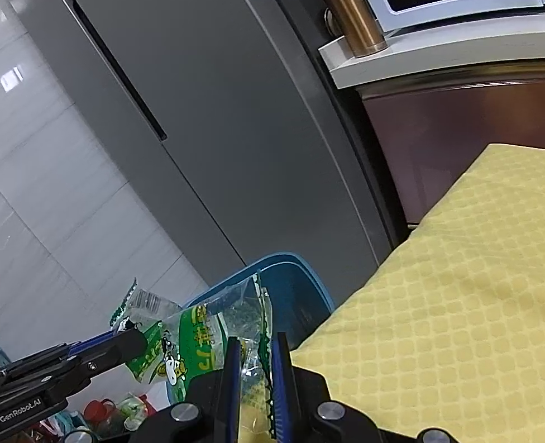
I'm trying to tell which is farther from the camera, the spot at pixel column 361, row 131 or the spot at pixel column 502, row 153. Answer in a sentence.
The spot at pixel column 361, row 131 is further.
how far is it the spot at pixel column 361, row 131 to the spot at pixel column 502, row 153
Tell me briefly.
roughly 0.395 metres
Is the spot at pixel column 333, row 325 nearer to the point the photo was taken from than the spot at pixel column 364, row 31?
Yes.
what is distance of the spot at pixel column 1, row 33 to the camera
Tell me briefly.
About 0.871 metres.
How far off is the spot at pixel column 364, row 31 from the spot at pixel column 1, row 33? Tell me briefly.
Roughly 1.309 metres.
Give me the range from the camera to the spot at pixel column 23, row 152. Tell me briefly.
Looks like 0.995 metres.
